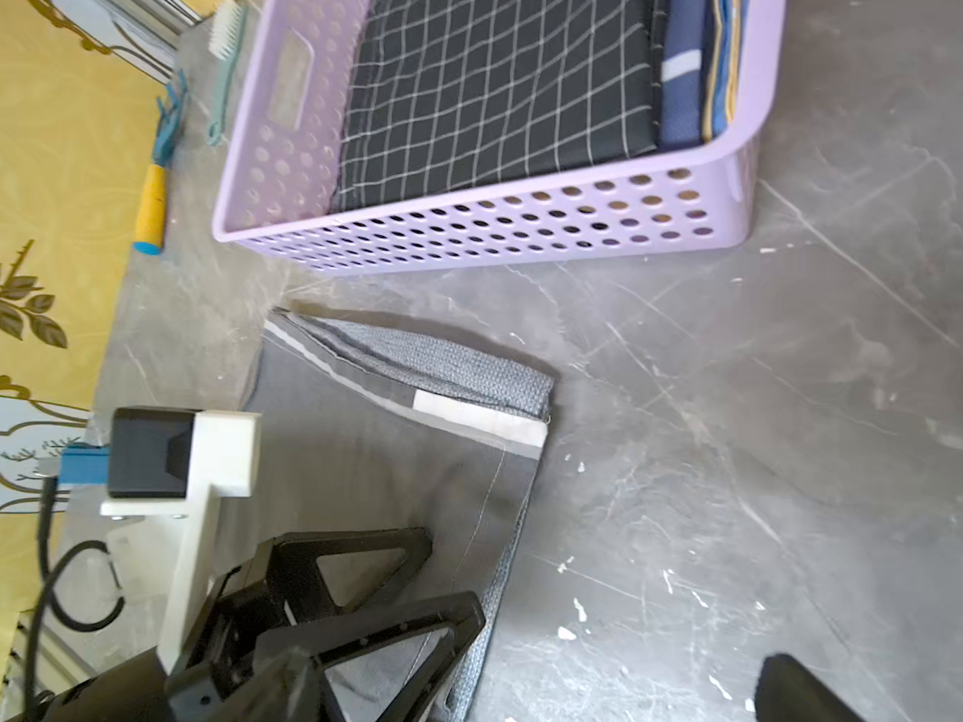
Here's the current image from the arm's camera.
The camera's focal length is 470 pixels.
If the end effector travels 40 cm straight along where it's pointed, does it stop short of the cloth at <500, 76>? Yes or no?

no

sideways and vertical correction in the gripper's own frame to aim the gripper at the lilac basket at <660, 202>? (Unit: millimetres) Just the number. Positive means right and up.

(+53, +71)

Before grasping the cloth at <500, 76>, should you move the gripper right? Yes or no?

no

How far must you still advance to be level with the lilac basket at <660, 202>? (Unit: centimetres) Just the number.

14.7

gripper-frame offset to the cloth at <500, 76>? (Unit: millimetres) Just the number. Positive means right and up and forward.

(-17, +124, +248)

